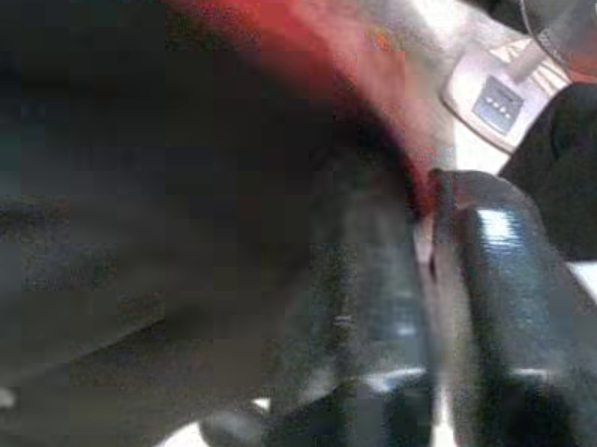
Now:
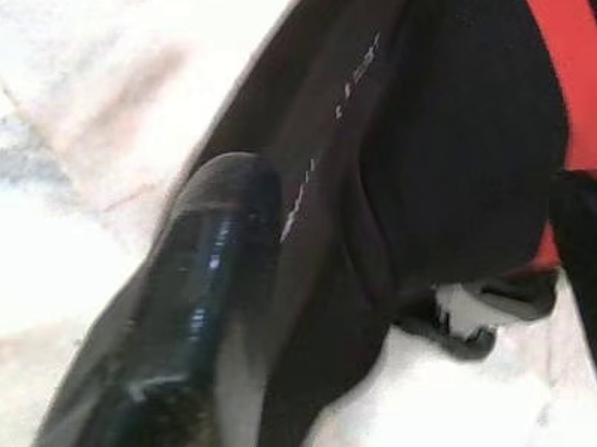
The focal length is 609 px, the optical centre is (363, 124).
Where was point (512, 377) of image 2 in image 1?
out of view
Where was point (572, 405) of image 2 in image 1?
out of view
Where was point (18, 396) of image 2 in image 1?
out of view
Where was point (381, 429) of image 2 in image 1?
out of view
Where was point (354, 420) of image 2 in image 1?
out of view
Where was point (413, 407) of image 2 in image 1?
out of view
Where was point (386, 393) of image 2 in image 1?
out of view
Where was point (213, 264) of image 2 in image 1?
on the gripper
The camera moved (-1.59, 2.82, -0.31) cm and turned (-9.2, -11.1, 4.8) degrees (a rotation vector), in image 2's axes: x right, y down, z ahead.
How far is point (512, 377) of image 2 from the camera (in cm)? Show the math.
Match in image 1: out of view, so can't triangulate
Depth: about 78.8 cm
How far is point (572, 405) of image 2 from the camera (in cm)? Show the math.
Match in image 1: out of view, so can't triangulate
Depth: about 78.6 cm
